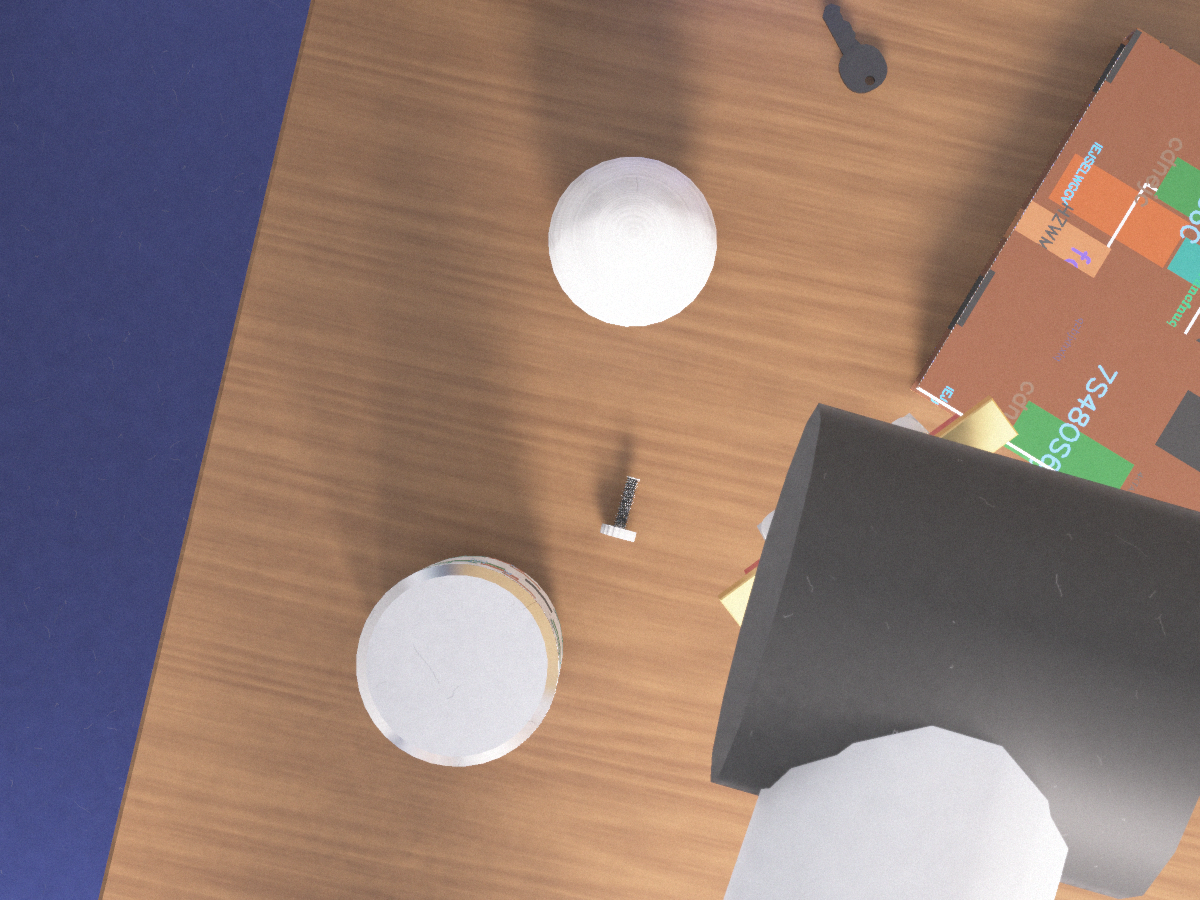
1. What's the range from the camera to the ball at [632, 241]?
a. 2.018 m b. 0.939 m
b
2. Estimate the camera's range to the can at [460, 660].
a. 0.450 m b. 1.773 m c. 3.517 m d. 0.894 m
d
3. Quick check: how far is the bolt at [623, 513] from the can at [460, 660]?
a. 0.129 m b. 0.229 m c. 0.728 m d. 0.409 m
a
